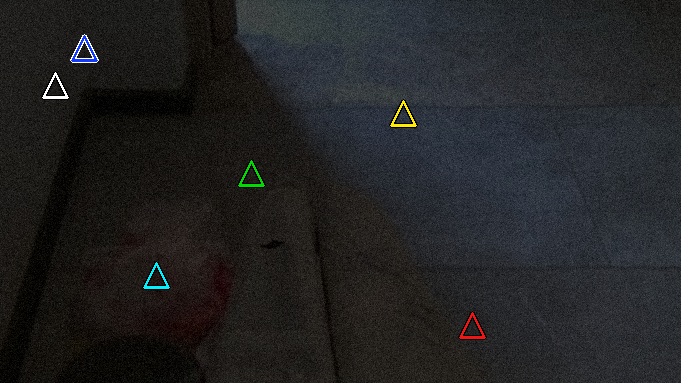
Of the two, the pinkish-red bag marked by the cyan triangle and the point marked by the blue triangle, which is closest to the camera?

The pinkish-red bag marked by the cyan triangle

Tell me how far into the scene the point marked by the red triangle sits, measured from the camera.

1009 mm

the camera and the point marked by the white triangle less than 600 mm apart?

No

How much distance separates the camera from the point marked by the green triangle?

1211 mm

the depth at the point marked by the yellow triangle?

1346 mm

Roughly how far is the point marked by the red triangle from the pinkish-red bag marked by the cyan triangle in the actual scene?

406 mm

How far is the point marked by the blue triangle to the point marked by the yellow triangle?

537 mm

